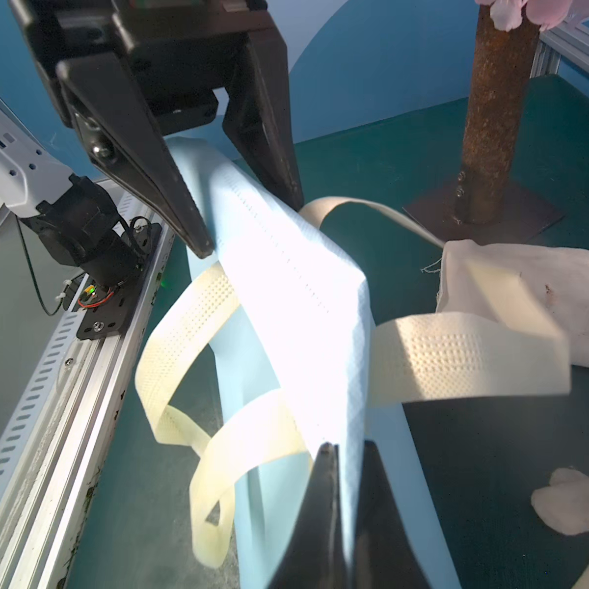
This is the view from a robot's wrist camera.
Is the gripper going to be short of the brown trunk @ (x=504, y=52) even after moving 40cm in the direction it points? Answer yes or no.
no
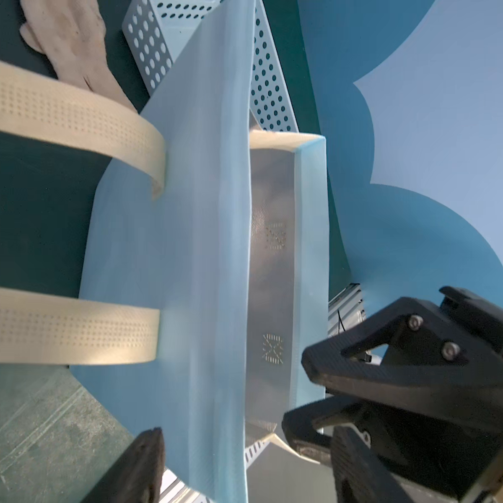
Is the gripper going to be short of the beige glove @ (x=64, y=27) even after moving 15cm in the direction it points? Answer yes or no.
yes
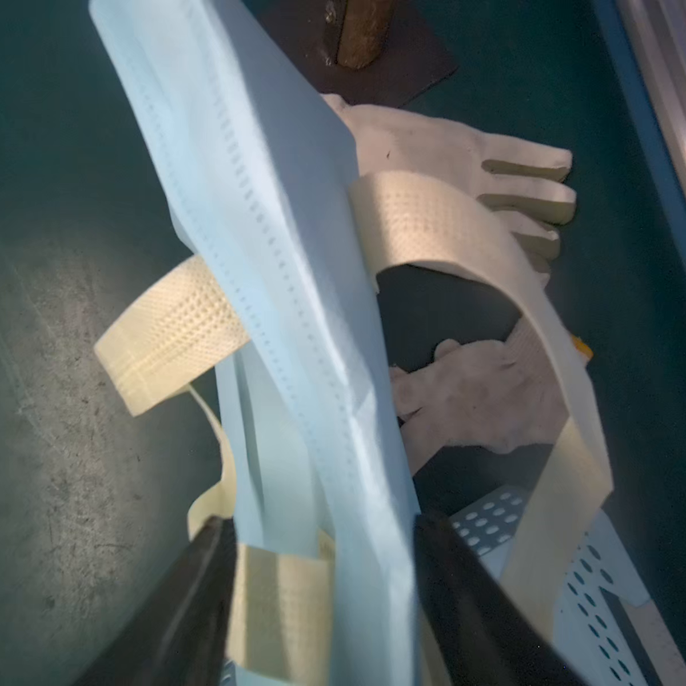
Is the gripper going to be short of the brown trunk even after moving 70cm in the direction it points? Answer yes or no.
no
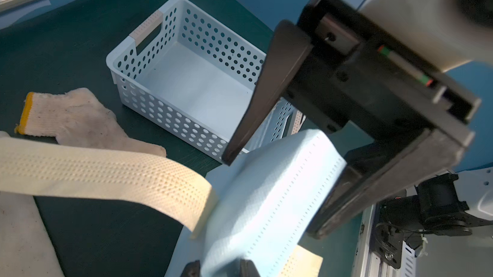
Is the gripper going to be short of the basket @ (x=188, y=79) even after moving 17cm in the direction it points? Answer yes or no.
yes
